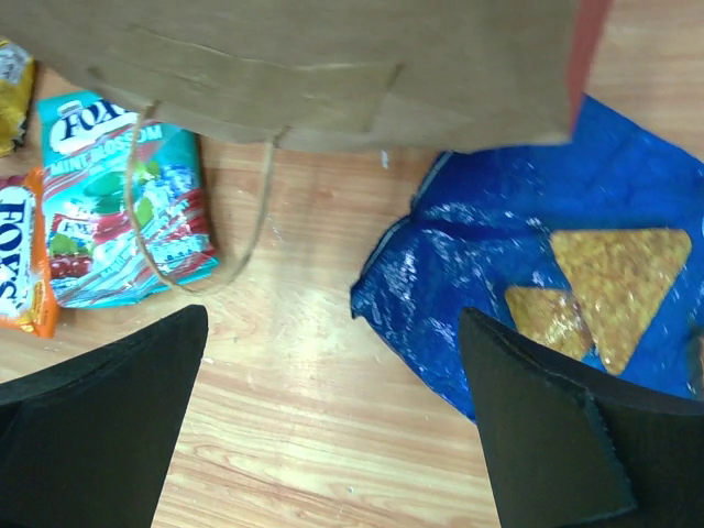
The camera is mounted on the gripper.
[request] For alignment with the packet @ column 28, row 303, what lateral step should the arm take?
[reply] 23.2 cm left
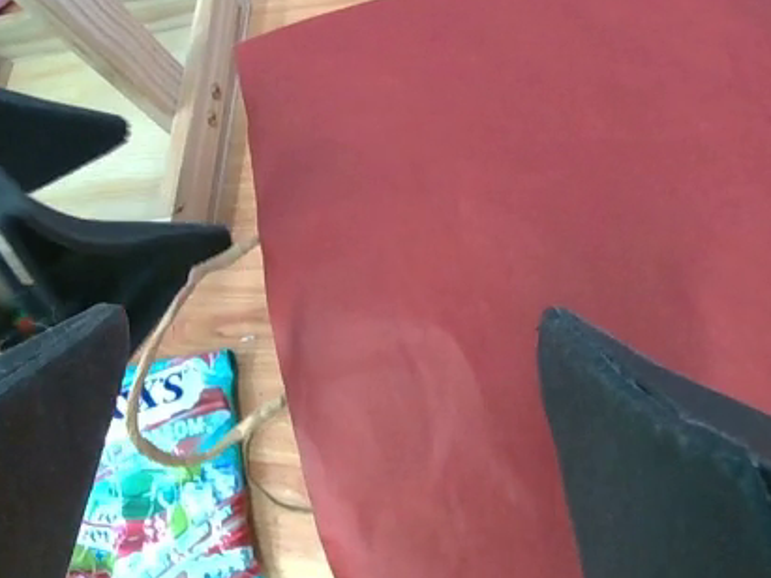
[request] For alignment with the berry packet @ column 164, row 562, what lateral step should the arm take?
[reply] 11.2 cm left
